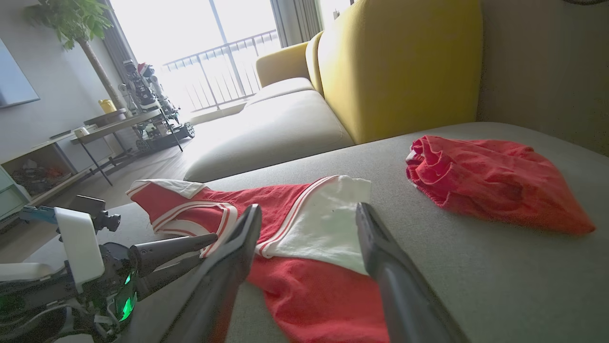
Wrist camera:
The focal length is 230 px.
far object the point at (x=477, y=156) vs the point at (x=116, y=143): the point at (x=116, y=143)
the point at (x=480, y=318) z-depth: 17.6 cm
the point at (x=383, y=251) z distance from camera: 8.0 cm
